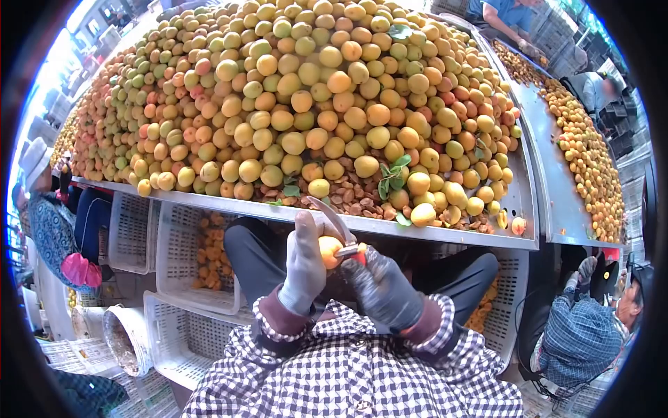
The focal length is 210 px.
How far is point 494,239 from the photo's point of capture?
0.375m

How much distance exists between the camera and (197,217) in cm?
81.5

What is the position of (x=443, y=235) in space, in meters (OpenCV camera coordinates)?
(0.218, 0.045, 0.380)

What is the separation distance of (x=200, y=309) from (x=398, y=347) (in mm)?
570

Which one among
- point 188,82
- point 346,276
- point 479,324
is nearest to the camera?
point 346,276

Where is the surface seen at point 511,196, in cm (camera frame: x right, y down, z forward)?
(51.9, -4.7, 45.9)

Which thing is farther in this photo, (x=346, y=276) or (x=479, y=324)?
(x=479, y=324)

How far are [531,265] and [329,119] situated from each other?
0.850m

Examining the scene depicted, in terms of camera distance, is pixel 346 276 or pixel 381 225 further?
pixel 381 225

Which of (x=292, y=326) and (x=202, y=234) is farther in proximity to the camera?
(x=202, y=234)

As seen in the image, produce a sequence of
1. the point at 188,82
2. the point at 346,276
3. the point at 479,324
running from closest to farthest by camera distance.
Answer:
1. the point at 346,276
2. the point at 188,82
3. the point at 479,324

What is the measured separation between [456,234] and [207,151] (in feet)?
1.844

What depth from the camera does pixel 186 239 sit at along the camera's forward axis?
2.374 ft

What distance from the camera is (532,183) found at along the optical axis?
1.327 ft

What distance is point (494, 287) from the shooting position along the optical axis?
25.86 inches

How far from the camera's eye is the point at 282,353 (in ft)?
0.852

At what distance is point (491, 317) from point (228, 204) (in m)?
1.043

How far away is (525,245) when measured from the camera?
370mm

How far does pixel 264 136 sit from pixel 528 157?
726mm

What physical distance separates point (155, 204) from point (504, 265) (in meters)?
1.469

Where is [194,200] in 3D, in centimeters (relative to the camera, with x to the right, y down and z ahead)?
(-30.7, -2.7, 40.1)

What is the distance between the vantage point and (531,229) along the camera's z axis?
16.04 inches

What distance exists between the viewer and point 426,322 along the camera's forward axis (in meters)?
0.214
